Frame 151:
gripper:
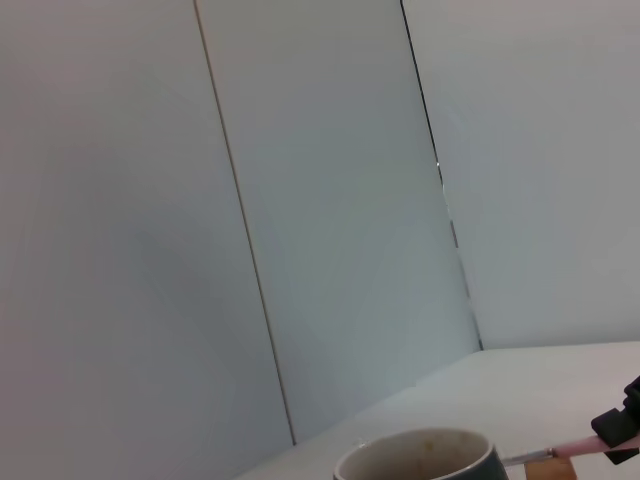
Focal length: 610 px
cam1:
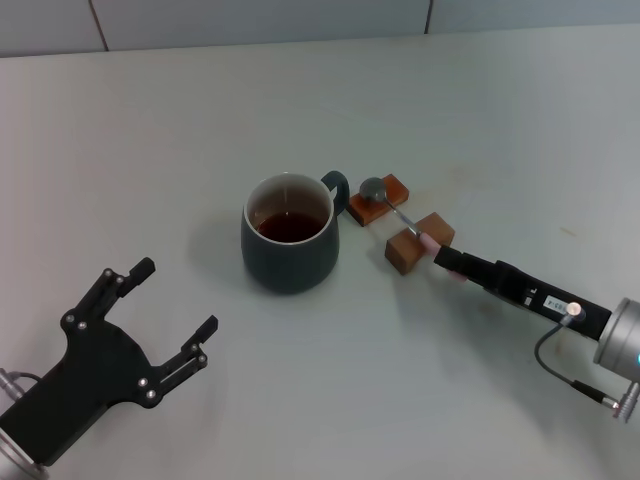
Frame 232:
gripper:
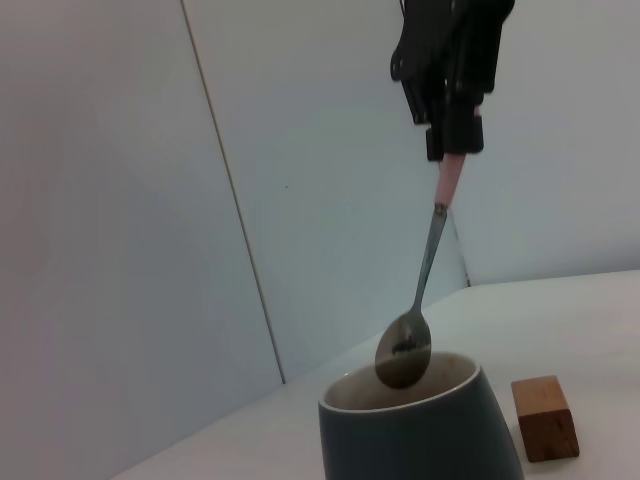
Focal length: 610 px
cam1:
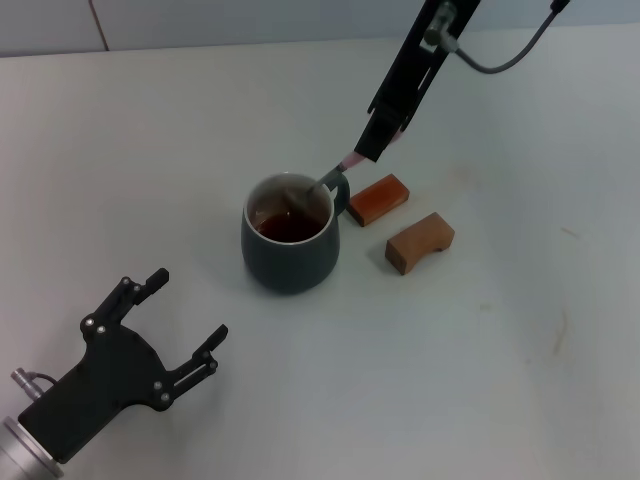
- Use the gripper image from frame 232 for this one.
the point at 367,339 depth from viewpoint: 694 mm
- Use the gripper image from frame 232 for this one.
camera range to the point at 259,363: 587 mm
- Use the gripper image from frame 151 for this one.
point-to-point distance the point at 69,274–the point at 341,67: 423 mm
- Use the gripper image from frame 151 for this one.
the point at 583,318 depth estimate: 748 mm
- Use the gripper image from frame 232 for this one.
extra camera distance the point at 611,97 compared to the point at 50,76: 195 mm
